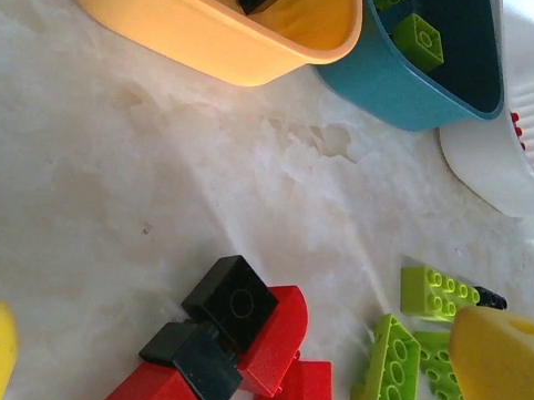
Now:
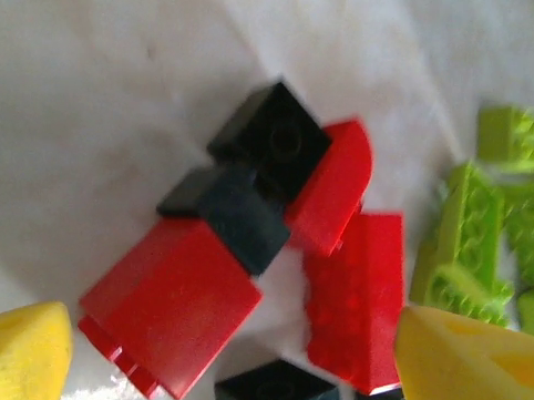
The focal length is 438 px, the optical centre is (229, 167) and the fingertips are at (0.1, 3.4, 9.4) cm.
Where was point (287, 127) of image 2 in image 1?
[243, 294]
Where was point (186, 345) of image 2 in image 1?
out of view
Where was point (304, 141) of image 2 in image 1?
[255, 304]
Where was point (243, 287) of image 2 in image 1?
out of view
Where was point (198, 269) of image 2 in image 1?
out of view
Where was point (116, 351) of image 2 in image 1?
out of view
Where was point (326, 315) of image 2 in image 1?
out of view
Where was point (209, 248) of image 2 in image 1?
[180, 392]
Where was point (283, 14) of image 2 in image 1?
[245, 198]
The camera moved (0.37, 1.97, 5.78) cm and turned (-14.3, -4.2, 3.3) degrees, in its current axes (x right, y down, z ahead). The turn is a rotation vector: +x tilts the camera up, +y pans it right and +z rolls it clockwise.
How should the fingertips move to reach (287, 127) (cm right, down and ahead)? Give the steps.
Same point in image 1: (243, 294)
Lens distortion: small
Without the rotation = (243, 294) rotated by (14.3, 4.2, -3.3) degrees = (278, 180)
Disparity in y = 180 - 127 = 53 px
Pixels from centre = 180 - 167 = 13 px
Depth = (focal length * move down - pixels from centre * move ahead) / disparity = (438 * 1.97 - 13 * 5.78) / 53 = (862.86 - 75.14) / 53 = 787.72 / 53 = 14.9 cm
Right of the camera = (x - centre x) * depth / focal length = (287 - 229) * 14.9 / 438 = 2.0 cm
Down from the camera = (y - centre y) * depth / focal length = (127 - 167) * 14.9 / 438 = -1.4 cm
From the fingertips = (right, down, depth) - fingertips = (2.0, -1.4, 14.9) - (0.1, 3.4, 9.4) = (1.9, -4.8, 5.5) cm
Between the fingers? no
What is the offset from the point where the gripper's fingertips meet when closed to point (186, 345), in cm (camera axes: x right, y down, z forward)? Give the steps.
Same point in image 1: out of view, so can't triangulate
Estimated depth ~ 11.8 cm
Right of the camera = (x - centre x) * depth / focal length = (186 - 229) * 11.8 / 438 = -1.2 cm
Down from the camera = (y - centre y) * depth / focal length = (345 - 167) * 11.8 / 438 = 4.8 cm
From the fingertips = (right, down, depth) - fingertips = (-1.2, 4.8, 11.8) - (0.1, 3.4, 9.4) = (-1.3, 1.4, 2.4) cm
Between the fingers? no
